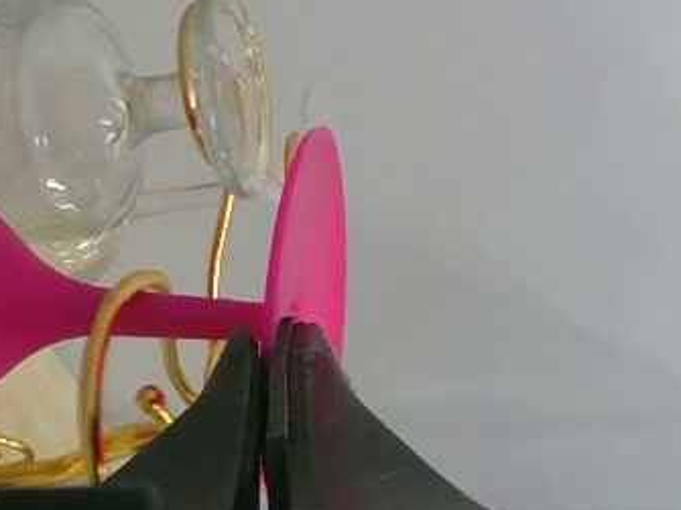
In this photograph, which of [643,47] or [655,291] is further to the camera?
[655,291]

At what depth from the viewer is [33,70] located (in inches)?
8.61

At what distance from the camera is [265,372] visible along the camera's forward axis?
0.396ft

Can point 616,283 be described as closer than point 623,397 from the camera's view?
Yes

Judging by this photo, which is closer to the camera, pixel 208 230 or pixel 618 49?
pixel 618 49

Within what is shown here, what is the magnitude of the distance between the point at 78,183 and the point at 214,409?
0.479 feet

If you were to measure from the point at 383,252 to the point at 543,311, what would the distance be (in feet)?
0.533

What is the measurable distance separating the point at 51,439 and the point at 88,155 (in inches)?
24.47

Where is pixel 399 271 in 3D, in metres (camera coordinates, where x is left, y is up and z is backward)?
(-0.048, -0.013, -0.748)

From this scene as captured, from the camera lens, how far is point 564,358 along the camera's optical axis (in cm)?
83.8

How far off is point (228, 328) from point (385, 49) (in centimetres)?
45.6

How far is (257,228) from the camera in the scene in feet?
2.320

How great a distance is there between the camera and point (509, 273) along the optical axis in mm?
751

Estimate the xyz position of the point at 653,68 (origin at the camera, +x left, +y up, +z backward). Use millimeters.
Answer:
(-209, 126, -599)

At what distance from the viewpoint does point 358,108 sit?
62.1cm

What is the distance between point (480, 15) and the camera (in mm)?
567

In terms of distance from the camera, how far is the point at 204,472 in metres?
0.085
